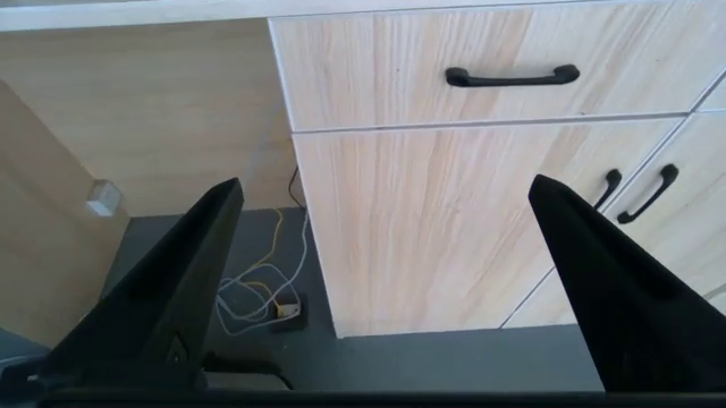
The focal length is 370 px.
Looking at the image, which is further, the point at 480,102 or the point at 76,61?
the point at 76,61

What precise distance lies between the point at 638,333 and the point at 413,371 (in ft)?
3.38

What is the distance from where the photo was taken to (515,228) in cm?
55.1

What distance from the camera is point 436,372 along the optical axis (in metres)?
1.00

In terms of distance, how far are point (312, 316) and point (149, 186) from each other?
26.95 inches

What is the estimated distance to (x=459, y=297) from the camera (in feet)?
2.65

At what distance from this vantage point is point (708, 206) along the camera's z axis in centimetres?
55.9

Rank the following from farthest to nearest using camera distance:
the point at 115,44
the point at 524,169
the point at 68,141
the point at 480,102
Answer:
1. the point at 68,141
2. the point at 115,44
3. the point at 524,169
4. the point at 480,102

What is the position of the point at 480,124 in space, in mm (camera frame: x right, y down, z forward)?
(115, -79, 358)

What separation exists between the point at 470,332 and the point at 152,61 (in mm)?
1073

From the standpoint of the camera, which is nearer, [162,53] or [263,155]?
[162,53]

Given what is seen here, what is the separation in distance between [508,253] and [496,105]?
14.01 inches

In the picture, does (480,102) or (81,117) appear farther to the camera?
(81,117)

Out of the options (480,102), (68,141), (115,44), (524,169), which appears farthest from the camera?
(68,141)

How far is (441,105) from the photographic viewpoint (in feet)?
1.10

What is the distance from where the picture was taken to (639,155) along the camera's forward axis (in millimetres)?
426

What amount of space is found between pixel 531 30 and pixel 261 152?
94.0 cm

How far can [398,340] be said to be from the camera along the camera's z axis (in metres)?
1.06

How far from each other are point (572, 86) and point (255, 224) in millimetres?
1138

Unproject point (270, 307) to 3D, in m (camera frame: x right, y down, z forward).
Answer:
(-0.286, 0.321, 1.162)

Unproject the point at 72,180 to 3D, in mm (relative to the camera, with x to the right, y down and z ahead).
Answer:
(-856, -73, 1086)

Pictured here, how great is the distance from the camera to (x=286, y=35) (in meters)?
0.27

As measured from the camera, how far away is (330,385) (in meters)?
1.02
